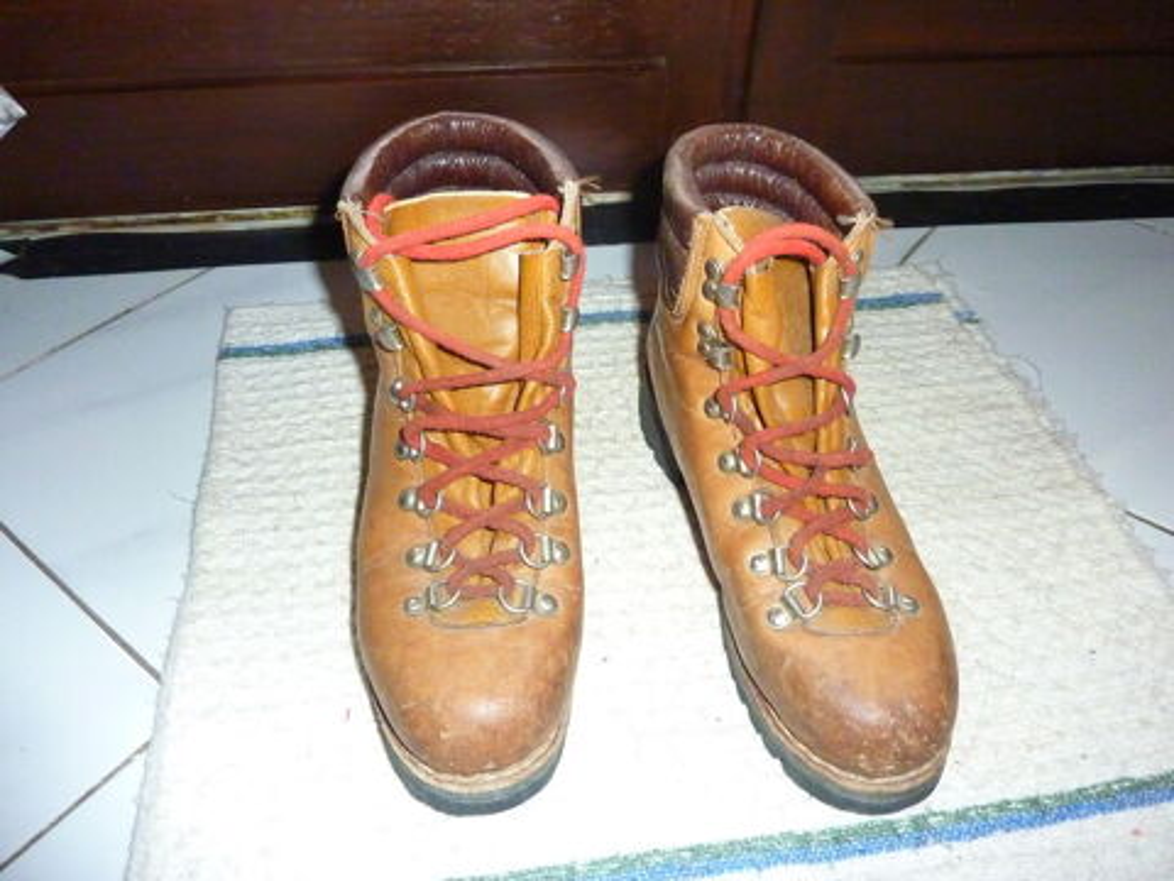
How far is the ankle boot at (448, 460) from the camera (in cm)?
40.2
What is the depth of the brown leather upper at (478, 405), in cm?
40.2
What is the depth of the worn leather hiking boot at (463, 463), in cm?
40.2
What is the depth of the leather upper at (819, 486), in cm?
40.1
